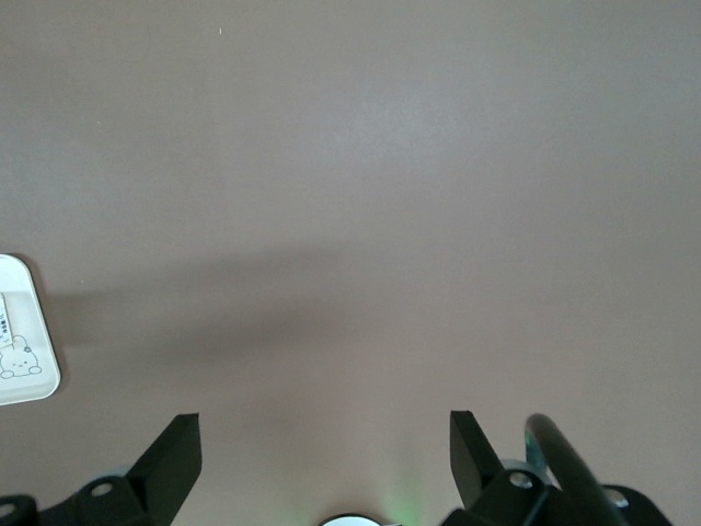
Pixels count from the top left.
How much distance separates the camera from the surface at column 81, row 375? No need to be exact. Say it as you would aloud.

Six hundred thirty millimetres.

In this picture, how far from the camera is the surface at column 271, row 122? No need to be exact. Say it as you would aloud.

Five hundred seventy-four millimetres.

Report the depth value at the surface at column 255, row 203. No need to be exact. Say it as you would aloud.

Five hundred ninety-three millimetres.

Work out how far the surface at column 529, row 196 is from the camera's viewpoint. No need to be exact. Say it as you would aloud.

Six hundred seven millimetres.

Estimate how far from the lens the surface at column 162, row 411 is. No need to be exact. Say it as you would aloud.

Six hundred forty-seven millimetres.

